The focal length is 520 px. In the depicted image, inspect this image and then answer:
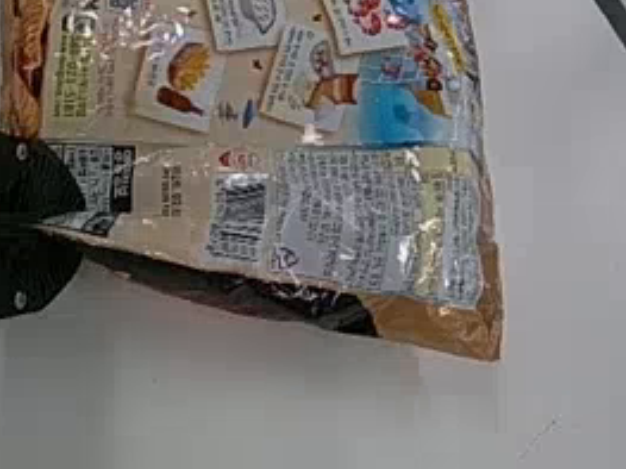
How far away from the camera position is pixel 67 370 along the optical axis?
0.173 metres

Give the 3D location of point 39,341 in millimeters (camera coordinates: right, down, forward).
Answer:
(-97, 38, 173)

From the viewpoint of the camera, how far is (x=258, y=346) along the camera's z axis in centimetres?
20.5

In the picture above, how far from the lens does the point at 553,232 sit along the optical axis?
304mm

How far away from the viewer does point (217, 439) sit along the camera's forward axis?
18.3cm

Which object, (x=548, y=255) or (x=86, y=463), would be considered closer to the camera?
(x=86, y=463)

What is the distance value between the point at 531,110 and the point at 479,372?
0.637ft

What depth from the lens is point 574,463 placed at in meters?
0.236

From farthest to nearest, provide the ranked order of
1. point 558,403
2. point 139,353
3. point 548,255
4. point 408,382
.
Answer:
1. point 548,255
2. point 558,403
3. point 408,382
4. point 139,353

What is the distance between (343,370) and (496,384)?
7.3cm

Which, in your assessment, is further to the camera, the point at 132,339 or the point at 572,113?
the point at 572,113

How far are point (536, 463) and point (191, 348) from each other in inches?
5.96

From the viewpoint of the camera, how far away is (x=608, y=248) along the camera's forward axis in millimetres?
314

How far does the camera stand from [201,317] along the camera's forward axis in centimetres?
20.1

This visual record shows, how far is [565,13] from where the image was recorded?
439mm

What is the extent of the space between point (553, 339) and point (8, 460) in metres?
0.239

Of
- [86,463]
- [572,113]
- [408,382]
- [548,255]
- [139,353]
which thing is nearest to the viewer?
[86,463]

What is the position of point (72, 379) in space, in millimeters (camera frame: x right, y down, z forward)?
(-84, 51, 172)

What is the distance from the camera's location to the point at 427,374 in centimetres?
22.9

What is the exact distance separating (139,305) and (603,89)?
369 mm

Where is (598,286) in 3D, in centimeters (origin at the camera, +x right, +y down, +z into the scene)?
(15.0, 2.8, 29.5)

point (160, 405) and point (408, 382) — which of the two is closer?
point (160, 405)

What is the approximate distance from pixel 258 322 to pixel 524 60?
289 mm
